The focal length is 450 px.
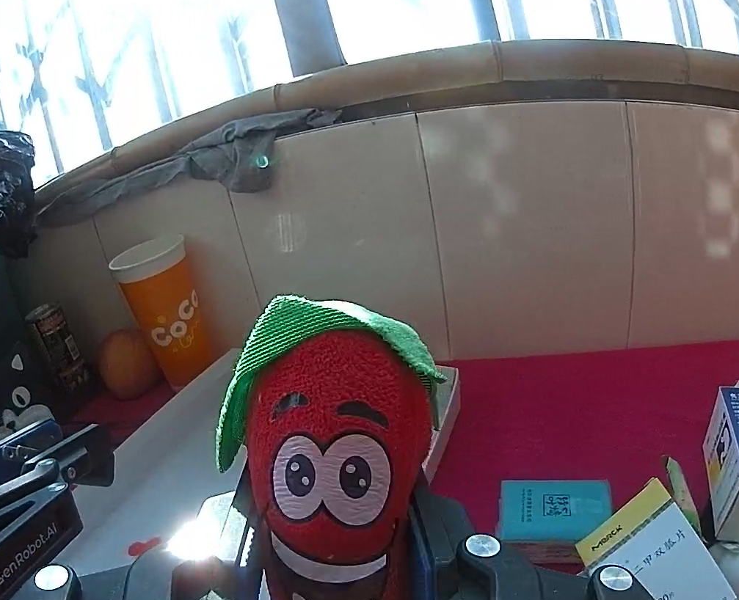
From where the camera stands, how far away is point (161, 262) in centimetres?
41.2

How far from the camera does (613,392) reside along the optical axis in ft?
1.208

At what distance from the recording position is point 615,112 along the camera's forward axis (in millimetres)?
345

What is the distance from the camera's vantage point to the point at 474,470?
320 millimetres

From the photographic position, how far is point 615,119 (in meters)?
0.348

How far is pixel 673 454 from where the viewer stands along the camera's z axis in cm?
28.2

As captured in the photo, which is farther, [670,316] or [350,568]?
[670,316]

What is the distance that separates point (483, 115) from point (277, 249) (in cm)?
24.2

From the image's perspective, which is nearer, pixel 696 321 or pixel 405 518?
pixel 405 518

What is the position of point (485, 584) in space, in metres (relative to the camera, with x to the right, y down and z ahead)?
(0.022, 0.050, 0.067)

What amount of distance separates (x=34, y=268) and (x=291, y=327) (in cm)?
63.2

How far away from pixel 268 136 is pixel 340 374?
1.236 feet

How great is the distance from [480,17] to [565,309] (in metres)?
0.365

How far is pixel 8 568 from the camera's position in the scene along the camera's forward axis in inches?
3.11

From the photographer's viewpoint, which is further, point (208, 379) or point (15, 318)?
point (15, 318)

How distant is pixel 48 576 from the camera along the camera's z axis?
5.4 centimetres

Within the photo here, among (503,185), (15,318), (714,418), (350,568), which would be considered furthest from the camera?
(15,318)

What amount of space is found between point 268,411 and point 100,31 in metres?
0.805

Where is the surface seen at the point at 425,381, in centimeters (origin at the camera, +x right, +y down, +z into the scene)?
(1.3, 1.8, 10.0)

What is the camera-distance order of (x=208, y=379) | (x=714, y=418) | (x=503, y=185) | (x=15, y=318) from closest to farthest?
(x=714, y=418) → (x=503, y=185) → (x=208, y=379) → (x=15, y=318)

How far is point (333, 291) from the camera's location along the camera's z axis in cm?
46.5

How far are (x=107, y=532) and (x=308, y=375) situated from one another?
334 millimetres

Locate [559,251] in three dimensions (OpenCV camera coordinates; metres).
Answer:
(0.182, -0.049, 0.407)
